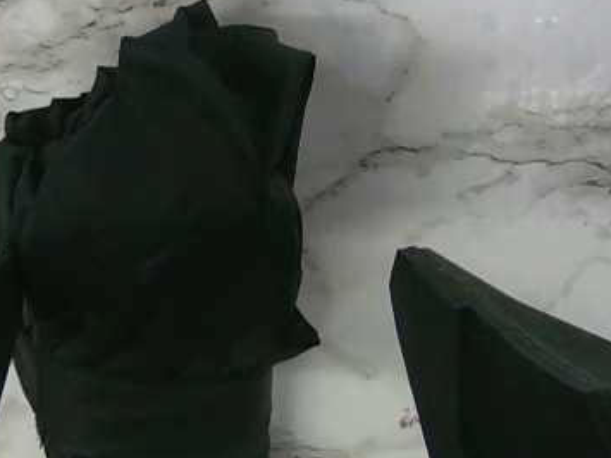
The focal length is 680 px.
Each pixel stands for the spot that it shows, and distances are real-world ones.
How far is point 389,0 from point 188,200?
0.233 ft

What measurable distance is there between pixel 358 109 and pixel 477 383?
89 millimetres

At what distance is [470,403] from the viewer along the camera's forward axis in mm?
109

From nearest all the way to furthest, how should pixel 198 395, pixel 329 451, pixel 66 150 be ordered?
1. pixel 66 150
2. pixel 198 395
3. pixel 329 451

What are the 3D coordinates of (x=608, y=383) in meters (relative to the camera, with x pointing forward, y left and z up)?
(0.080, -0.033, -0.017)

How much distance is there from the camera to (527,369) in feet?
0.289

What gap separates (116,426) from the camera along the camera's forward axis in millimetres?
163

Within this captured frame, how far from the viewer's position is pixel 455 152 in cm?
17.9

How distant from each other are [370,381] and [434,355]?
9.2 cm

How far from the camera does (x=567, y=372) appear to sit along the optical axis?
0.278 ft

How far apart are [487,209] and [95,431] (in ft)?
0.379

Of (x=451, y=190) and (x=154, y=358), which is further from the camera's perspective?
(x=451, y=190)

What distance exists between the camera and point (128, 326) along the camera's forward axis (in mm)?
146

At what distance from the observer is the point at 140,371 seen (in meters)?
0.153

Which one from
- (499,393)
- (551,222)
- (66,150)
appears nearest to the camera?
(499,393)

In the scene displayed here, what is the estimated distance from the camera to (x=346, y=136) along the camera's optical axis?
0.586 feet

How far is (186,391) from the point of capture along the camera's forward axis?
0.531ft

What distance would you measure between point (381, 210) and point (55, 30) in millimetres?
100

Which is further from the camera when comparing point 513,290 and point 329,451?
point 329,451

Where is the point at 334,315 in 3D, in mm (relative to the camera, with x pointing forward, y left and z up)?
(205, -8, -25)

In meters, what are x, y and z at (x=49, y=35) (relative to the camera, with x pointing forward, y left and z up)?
(0.171, 0.068, 0.051)

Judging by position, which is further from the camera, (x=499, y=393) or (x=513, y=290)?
(x=513, y=290)
